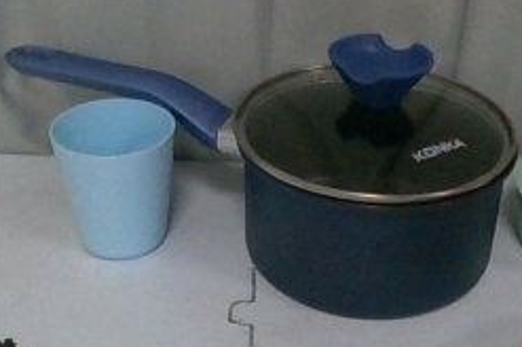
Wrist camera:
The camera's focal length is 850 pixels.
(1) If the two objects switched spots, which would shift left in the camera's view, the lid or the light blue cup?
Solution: the lid
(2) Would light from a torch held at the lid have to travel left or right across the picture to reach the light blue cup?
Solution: left
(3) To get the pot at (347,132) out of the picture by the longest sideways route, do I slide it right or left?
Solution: left
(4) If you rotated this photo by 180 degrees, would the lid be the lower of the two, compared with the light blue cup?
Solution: yes
